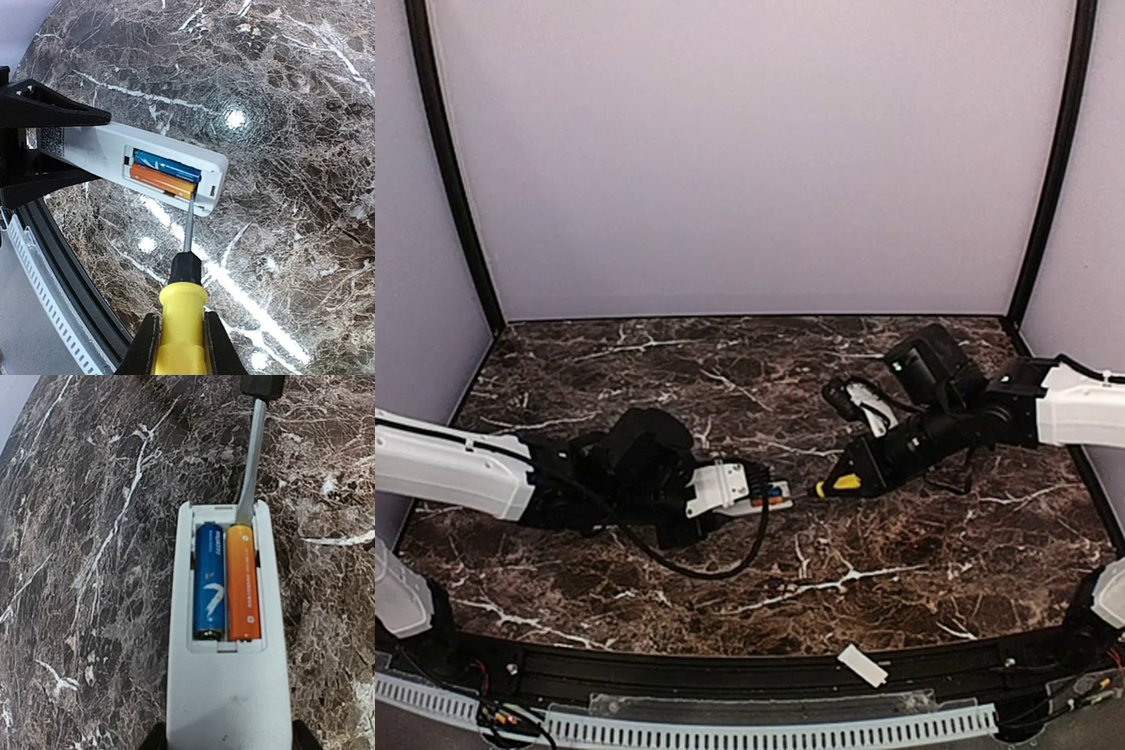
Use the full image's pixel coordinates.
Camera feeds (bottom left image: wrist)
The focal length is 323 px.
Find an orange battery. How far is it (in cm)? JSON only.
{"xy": [243, 584], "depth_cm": 10.4}
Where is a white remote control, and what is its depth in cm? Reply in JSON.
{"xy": [227, 715], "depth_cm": 8.1}
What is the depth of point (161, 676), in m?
0.206
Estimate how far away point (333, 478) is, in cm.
18.9
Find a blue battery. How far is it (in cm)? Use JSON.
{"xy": [209, 581], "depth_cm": 10.5}
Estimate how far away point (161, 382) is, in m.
0.290
